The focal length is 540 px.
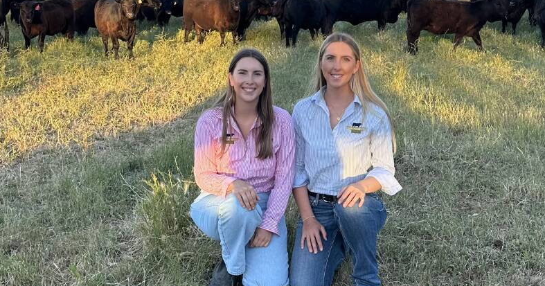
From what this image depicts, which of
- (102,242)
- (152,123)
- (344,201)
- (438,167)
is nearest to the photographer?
(344,201)

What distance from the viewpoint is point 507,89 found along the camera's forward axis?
760 centimetres

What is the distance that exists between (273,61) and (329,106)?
7120mm

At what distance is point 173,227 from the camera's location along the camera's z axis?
3482 millimetres

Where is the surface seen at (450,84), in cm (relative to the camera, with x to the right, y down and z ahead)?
(266, -88, 801)

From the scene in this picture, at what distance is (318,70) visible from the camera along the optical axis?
330 cm

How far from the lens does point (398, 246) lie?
3.50 metres

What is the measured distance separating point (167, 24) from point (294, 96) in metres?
11.4

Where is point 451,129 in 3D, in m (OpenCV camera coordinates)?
(1.97, -0.15, 5.93)

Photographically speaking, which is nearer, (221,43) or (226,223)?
(226,223)

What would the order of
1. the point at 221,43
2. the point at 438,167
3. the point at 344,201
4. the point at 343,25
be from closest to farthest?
the point at 344,201, the point at 438,167, the point at 221,43, the point at 343,25

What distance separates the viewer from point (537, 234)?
11.7 ft

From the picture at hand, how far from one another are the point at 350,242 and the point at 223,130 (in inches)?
36.6

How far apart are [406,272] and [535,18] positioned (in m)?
11.0

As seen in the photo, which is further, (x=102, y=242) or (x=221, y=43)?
(x=221, y=43)

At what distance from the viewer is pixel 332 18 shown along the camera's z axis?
1451 centimetres

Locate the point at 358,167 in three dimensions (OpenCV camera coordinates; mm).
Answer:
(492, 142, 3088)

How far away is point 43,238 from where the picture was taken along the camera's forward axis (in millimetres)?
3618

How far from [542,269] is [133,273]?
2425 millimetres

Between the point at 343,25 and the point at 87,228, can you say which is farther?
the point at 343,25

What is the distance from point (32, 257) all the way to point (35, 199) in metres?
1.09

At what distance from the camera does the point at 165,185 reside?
3841 mm

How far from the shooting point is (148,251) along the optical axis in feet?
11.0
